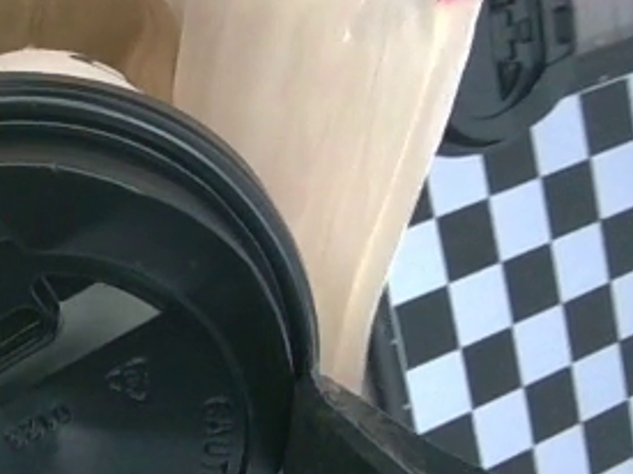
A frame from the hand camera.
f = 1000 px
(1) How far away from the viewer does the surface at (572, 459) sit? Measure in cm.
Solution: Roughly 61.1 cm.
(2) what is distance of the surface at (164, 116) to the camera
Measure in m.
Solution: Approximately 0.140 m.
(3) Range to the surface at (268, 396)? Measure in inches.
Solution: About 5.8 in from the camera.
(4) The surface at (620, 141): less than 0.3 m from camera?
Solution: No.
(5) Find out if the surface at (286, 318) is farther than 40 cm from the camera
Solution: No.
